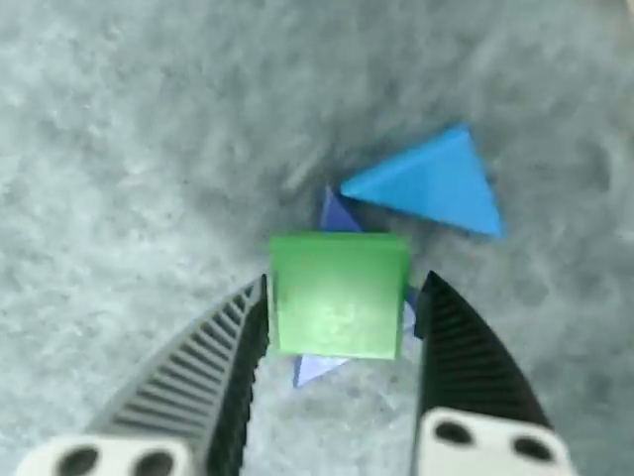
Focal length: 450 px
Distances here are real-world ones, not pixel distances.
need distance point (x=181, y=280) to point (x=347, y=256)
About 5.6 centimetres
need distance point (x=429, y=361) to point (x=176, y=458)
About 5.3 centimetres
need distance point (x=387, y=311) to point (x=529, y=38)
About 7.6 centimetres
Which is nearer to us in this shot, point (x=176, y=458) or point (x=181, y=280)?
Point (x=176, y=458)
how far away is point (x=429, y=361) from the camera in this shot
About 9.5 centimetres
